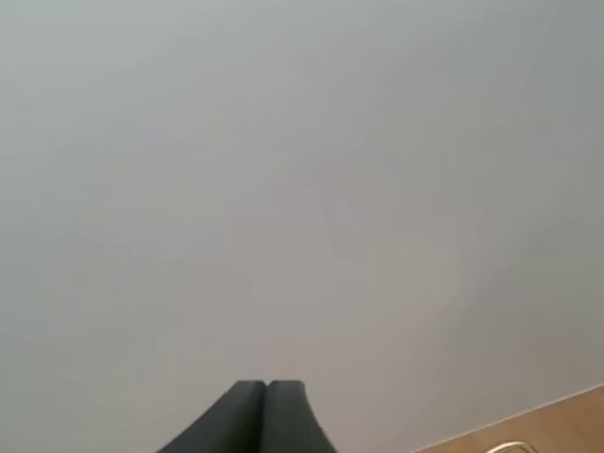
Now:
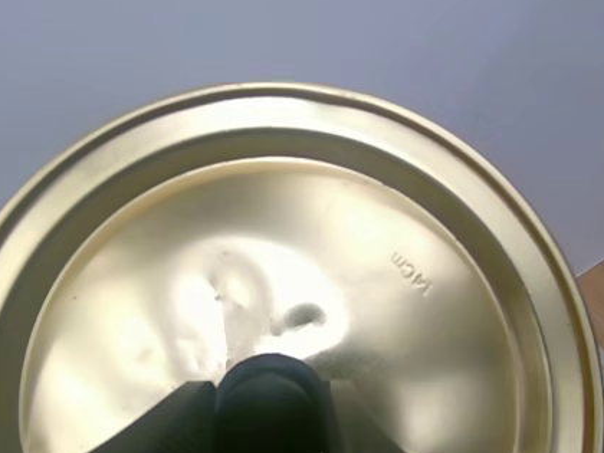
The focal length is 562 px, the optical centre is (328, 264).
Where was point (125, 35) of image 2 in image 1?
out of view
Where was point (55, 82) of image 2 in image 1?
[307, 12]
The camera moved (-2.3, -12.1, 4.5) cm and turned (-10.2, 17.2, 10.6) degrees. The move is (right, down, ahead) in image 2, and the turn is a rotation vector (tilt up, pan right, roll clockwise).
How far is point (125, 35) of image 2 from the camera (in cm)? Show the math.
Match in image 1: out of view, so can't triangulate
Estimated depth: about 25.0 cm
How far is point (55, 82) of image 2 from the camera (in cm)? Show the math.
Match in image 1: (307, 12)
Lens distortion: small
Without the rotation = (307, 12) rotated by (10.2, -17.2, -10.6) degrees = (52, -119)
Disparity in y = -119 - 82 = -201 px
Pixels from centre = -119 - 264 = -383 px
Depth = (focal length * move down - pixels from centre * move ahead) / disparity = (562 * (-12.1) - (-383) * 4.5) / (-201) = (-6800.2 - (-1723.5)) / (-201) = -5076.7 / (-201) = 25.3 cm
